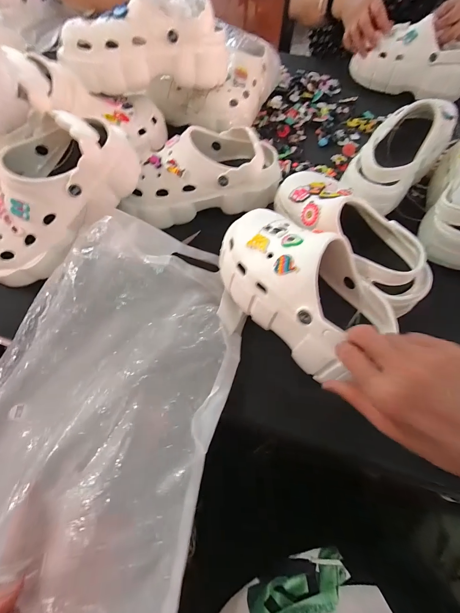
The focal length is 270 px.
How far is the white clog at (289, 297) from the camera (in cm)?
31.4
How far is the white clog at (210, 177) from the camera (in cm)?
43.3
